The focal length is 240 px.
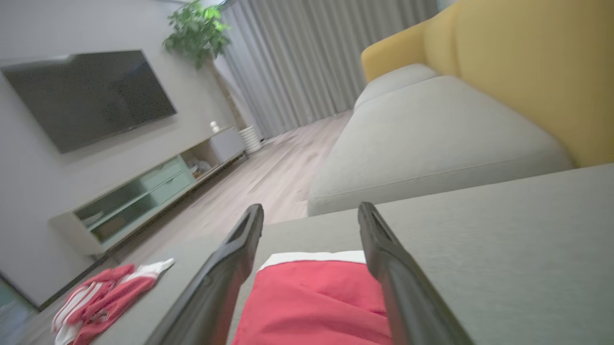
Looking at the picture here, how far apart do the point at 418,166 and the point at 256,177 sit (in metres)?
1.934

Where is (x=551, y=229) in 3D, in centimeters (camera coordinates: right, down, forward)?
(24.4, 3.8, 22.6)

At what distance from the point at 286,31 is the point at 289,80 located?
636 mm

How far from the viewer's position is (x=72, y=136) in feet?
5.921

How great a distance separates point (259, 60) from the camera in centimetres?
357.3

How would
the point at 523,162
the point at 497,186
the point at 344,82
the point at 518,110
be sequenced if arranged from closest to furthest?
the point at 497,186, the point at 523,162, the point at 518,110, the point at 344,82

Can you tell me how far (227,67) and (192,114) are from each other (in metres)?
1.284

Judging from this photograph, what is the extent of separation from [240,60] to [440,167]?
3.984 meters

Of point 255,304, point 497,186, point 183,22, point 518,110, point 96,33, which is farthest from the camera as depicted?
point 183,22

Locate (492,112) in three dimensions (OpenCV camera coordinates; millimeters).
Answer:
(475, -203, 592)

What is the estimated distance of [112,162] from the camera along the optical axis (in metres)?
2.108

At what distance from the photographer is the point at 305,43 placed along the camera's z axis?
3285 millimetres

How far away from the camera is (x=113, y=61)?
216.2 cm

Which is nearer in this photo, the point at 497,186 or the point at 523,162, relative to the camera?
the point at 497,186

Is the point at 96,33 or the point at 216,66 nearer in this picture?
the point at 96,33

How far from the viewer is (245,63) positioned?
11.996 ft

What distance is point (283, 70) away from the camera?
11.636 feet

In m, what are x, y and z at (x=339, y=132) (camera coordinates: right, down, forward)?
(0.345, -0.647, 2.552)

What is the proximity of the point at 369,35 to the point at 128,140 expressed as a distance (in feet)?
10.068

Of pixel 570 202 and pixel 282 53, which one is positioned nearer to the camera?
pixel 570 202

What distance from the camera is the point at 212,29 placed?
2.863 m

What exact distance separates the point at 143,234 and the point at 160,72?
73.28 inches

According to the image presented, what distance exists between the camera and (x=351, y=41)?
10.228ft
